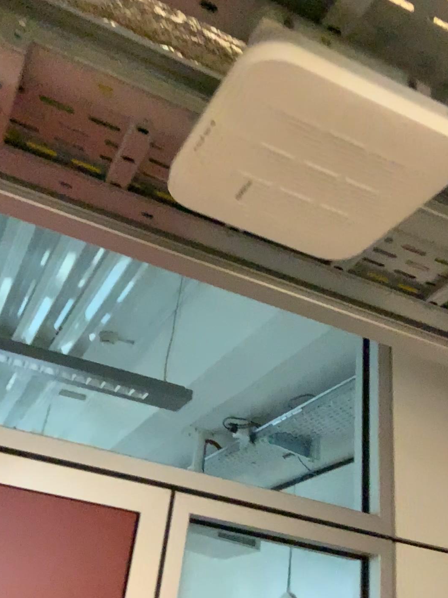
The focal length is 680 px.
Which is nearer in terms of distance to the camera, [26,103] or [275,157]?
[275,157]

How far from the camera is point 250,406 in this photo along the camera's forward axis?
3.32m

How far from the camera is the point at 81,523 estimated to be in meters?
1.14

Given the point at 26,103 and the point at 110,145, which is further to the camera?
the point at 110,145

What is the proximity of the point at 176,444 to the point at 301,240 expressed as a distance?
125 inches

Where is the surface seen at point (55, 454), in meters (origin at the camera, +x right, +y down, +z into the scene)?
(-0.29, 0.26, 1.17)

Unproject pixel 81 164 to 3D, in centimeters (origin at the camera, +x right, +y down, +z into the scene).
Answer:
(-16, -15, 77)

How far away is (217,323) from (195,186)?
6.89 ft

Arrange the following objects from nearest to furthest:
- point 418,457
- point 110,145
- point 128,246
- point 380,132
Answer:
1. point 380,132
2. point 110,145
3. point 128,246
4. point 418,457

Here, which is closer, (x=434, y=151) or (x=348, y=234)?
(x=434, y=151)

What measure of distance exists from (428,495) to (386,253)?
79 centimetres

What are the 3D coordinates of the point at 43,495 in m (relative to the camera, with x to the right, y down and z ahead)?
(-0.30, 0.32, 1.14)

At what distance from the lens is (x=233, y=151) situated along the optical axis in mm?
592

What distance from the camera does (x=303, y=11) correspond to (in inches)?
21.8

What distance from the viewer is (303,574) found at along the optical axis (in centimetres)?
307

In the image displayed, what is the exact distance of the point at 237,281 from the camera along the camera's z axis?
0.93 meters

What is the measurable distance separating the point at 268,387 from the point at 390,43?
2.55 metres

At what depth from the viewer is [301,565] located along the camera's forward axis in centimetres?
305

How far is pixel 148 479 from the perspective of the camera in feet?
3.99

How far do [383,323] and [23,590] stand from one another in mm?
682

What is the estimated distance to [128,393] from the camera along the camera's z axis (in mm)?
2355

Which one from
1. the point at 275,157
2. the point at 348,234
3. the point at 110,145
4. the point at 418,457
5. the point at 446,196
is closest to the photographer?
the point at 275,157

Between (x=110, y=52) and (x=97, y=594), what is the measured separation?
85 centimetres
